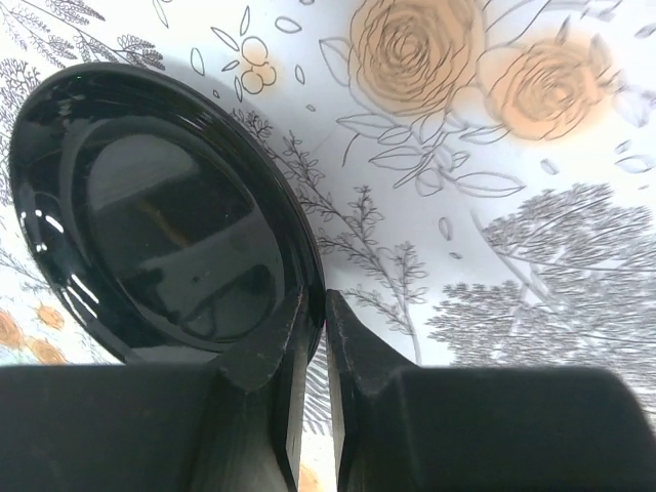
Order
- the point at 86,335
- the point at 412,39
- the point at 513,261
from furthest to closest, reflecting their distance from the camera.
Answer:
the point at 86,335, the point at 513,261, the point at 412,39

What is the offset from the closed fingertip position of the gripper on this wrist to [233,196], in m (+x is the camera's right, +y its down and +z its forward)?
(-0.032, -0.038, 0.004)

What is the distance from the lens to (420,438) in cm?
3.3

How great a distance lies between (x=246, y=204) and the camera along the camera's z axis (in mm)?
153

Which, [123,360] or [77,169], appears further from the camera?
[123,360]

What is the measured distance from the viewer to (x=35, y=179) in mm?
175

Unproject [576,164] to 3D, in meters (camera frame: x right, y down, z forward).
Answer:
(0.078, -0.026, 0.120)

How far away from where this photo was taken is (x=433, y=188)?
137 millimetres

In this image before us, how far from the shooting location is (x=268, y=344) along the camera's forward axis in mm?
92

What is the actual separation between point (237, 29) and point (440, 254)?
0.343 feet

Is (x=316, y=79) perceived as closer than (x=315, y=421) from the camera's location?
Yes

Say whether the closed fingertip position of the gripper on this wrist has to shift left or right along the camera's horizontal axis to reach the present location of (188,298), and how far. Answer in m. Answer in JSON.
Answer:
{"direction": "left", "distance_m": 0.060}

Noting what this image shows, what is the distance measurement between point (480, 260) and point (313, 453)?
5.93 inches

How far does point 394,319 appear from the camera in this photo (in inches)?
6.55

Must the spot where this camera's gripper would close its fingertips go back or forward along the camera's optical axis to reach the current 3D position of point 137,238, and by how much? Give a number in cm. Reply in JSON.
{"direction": "forward", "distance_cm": 3.0}

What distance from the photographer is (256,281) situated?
16.9 centimetres

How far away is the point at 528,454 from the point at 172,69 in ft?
0.516

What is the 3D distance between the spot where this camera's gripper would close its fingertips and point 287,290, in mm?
17

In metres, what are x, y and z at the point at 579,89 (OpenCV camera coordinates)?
(0.073, -0.045, 0.112)

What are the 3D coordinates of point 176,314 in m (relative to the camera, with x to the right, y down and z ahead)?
(-0.069, 0.031, 0.194)

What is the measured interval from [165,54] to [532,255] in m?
0.148

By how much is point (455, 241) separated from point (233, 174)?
3.30 inches

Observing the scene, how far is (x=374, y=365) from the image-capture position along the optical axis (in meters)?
0.079

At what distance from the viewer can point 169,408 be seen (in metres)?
0.032

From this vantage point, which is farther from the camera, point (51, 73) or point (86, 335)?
point (86, 335)

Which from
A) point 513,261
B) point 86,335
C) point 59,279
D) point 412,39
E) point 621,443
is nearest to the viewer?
point 621,443

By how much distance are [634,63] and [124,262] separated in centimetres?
20.2
